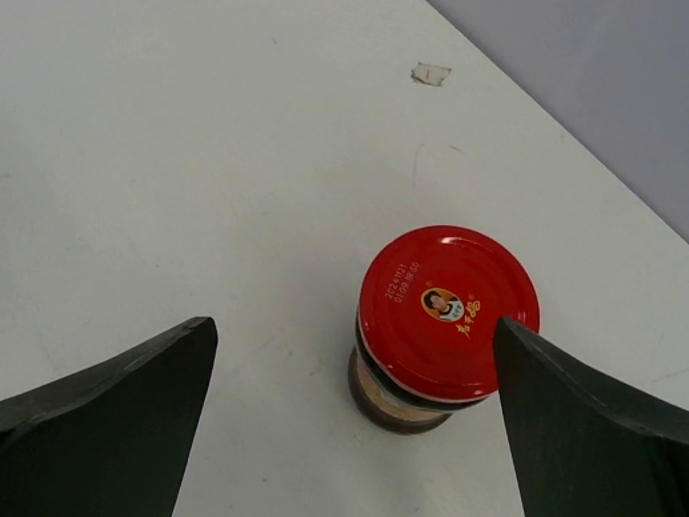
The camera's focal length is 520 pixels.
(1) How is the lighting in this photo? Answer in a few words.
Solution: Rather dim and soft
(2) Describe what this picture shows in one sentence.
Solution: Two dark gripper fingers reach toward a jar with a shiny red lid standing on a scuffed white surface.
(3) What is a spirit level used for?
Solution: It is used to check whether a surface is perfectly horizontal or vertical.
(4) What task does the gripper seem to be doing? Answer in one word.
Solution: Grasping
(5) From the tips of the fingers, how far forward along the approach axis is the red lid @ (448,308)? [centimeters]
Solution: 2.6 centimeters
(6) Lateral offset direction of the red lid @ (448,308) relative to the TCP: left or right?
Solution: Right
